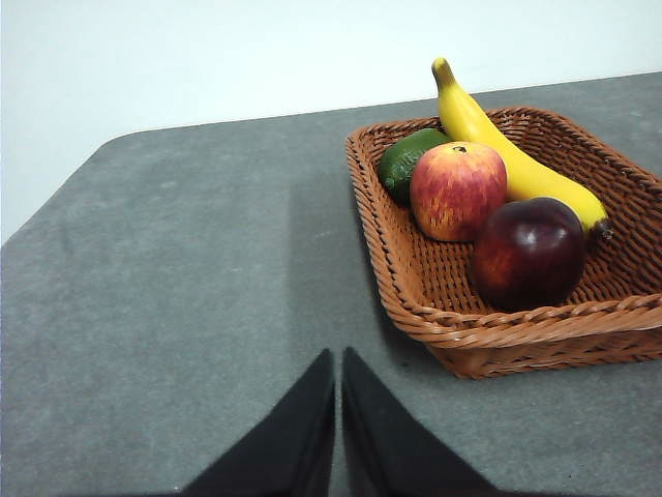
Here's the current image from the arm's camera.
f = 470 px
- At what distance from the camera does the point at (625, 19) appear? [cm] A rough figure will do.
- 69 centimeters
- So how far is the point at (293, 95) from the basket at (414, 300)? [cm] A rough figure will do.
- 54 centimeters
- What depth does the camera see the basket at (414, 300) at? [cm] A rough figure will do.
- 23 centimeters
- Would you say the plum at (530, 252) is behind the point at (469, 221), depth-wise, from the camera's view? (yes/no)
- no
- the depth at the point at (503, 318)? [cm] A rough figure will do.
- 21 centimeters
- Camera distance of the point at (293, 95)? [cm] A rough figure will do.
- 70 centimeters
